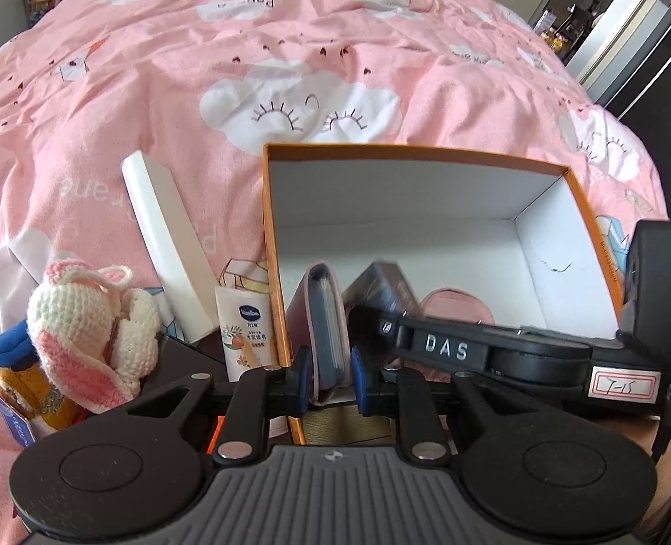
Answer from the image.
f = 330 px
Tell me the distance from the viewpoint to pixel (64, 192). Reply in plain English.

Pixel (64, 192) has a depth from the camera of 19.7 cm.

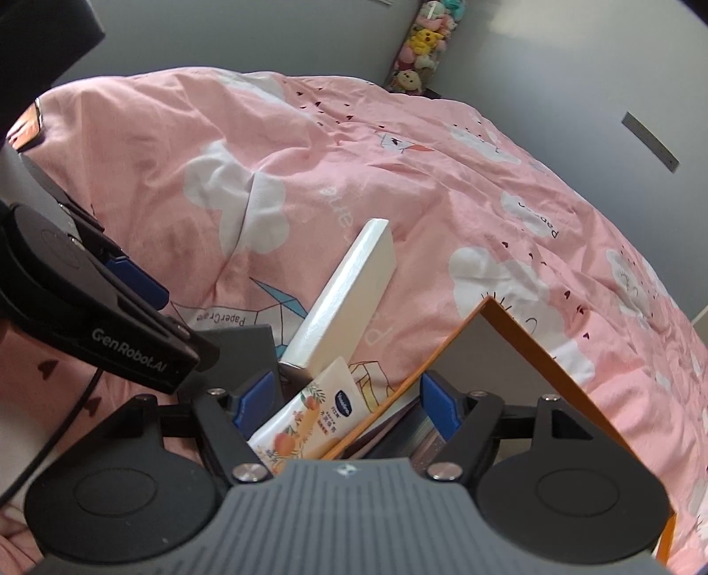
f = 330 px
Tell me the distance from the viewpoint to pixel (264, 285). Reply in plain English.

Pixel (264, 285) has a depth from the camera of 26.1 cm.

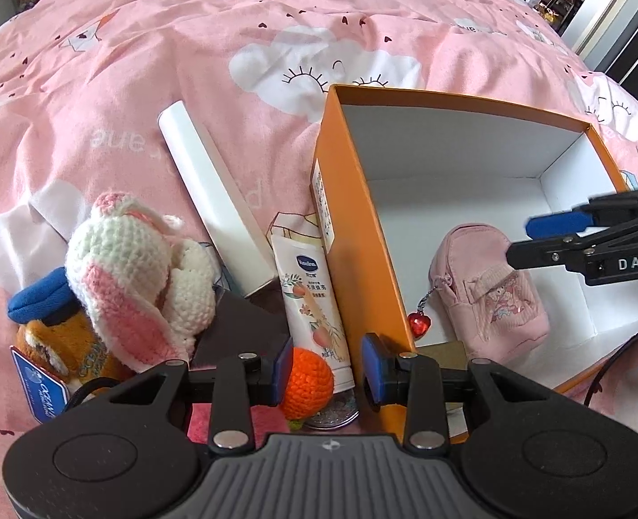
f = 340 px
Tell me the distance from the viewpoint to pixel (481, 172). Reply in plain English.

Pixel (481, 172) has a depth from the camera of 32.9 cm.

